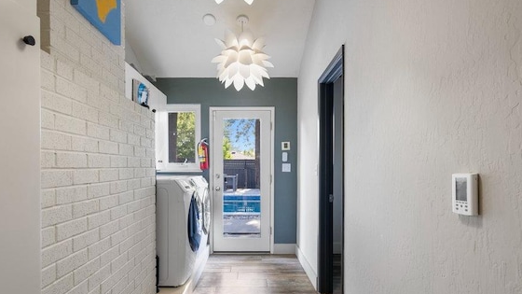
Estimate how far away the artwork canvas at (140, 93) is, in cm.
253.3
